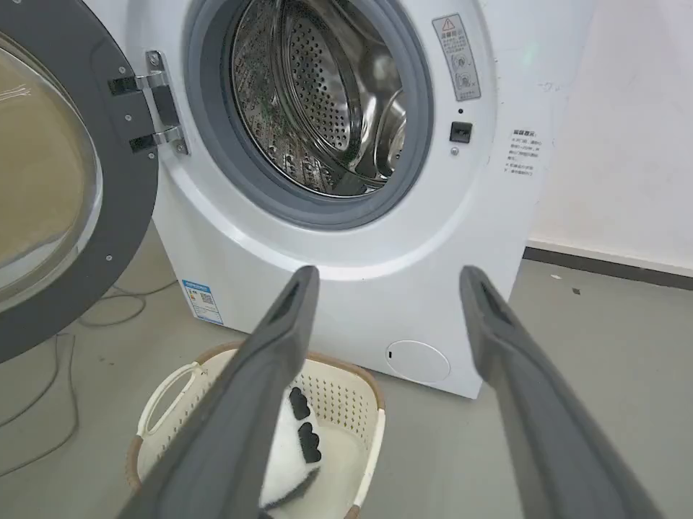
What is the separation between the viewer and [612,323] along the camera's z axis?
75.4 centimetres

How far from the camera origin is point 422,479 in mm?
534

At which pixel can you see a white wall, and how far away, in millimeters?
[680,143], 663 millimeters

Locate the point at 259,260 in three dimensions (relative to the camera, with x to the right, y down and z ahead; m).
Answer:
(-0.143, 0.003, 0.607)

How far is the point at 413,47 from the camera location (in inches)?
13.93

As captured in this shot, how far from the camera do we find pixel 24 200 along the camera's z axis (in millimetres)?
384

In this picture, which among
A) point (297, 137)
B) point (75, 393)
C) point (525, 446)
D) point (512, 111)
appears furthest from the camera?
point (297, 137)

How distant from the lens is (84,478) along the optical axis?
0.572 metres

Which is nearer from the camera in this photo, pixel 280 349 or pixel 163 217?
pixel 280 349

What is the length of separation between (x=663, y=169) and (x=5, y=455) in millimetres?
1371

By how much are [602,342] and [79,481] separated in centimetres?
99.6

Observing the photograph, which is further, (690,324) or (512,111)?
(690,324)

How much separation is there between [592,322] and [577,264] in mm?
192

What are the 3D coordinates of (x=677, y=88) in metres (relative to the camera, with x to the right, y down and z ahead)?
(0.659, -0.344, 0.619)

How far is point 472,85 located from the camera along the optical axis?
0.351 meters

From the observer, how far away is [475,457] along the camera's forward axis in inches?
21.75

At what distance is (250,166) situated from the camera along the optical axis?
569 mm

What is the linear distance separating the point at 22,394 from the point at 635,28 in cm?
136.6
